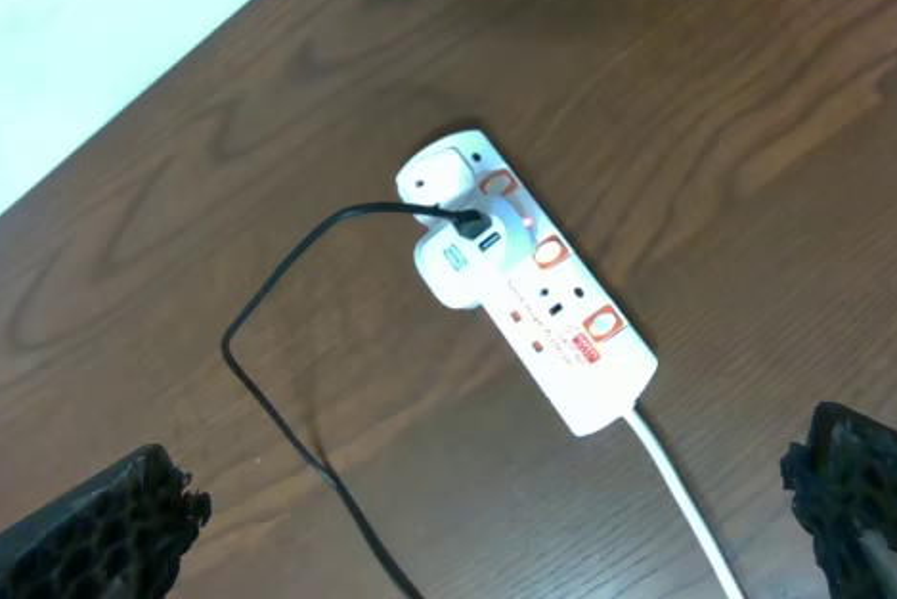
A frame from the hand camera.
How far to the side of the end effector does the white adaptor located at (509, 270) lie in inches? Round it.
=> right 1
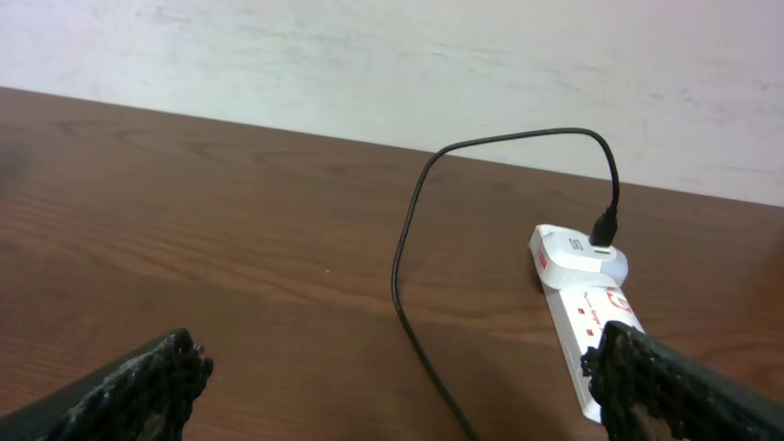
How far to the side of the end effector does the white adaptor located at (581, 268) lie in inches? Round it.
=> right 6
